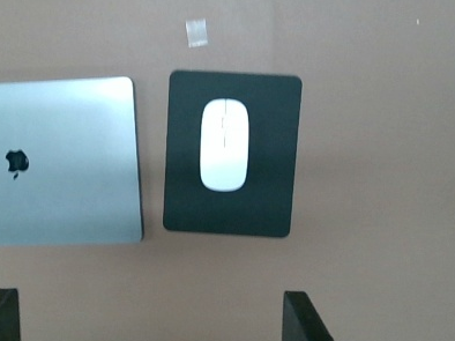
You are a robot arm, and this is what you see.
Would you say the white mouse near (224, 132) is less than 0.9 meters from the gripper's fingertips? yes
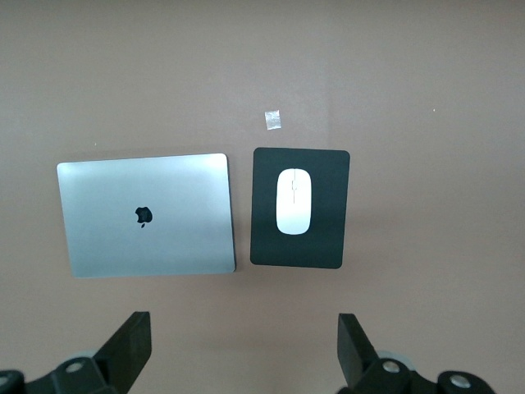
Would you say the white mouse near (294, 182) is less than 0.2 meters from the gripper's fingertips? no
